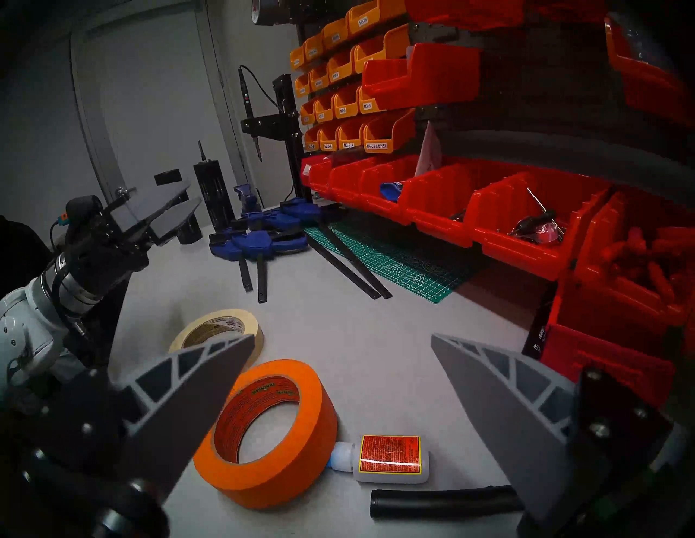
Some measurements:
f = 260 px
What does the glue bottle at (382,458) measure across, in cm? Best guess: 3.3 cm.
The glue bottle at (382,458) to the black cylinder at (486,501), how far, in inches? They're about 3.1 in apart.
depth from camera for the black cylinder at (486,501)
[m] It's about 0.143 m away.
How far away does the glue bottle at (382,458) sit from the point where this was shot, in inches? Close to 7.0 in.
